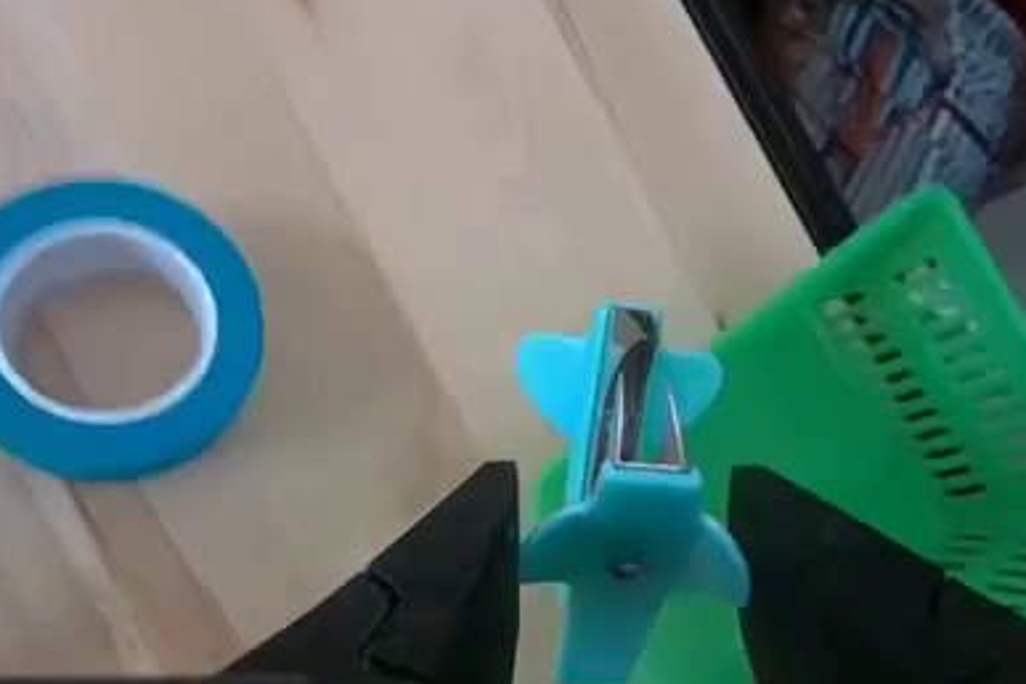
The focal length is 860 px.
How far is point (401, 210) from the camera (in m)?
0.241
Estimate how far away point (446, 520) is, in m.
0.087
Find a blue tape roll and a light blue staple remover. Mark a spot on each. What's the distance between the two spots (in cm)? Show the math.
Blue tape roll: at (78, 229), depth ≈ 18.5 cm
Light blue staple remover: at (632, 544), depth ≈ 9.3 cm
Difference across the image ≈ 12.1 cm
Depth difference = 18.5 − 9.3 = 9.2 cm
Straight-line distance = √(difference across the image² + depth difference²) = √(12.1² + 9.2²) = 15.2 cm
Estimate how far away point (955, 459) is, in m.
0.270
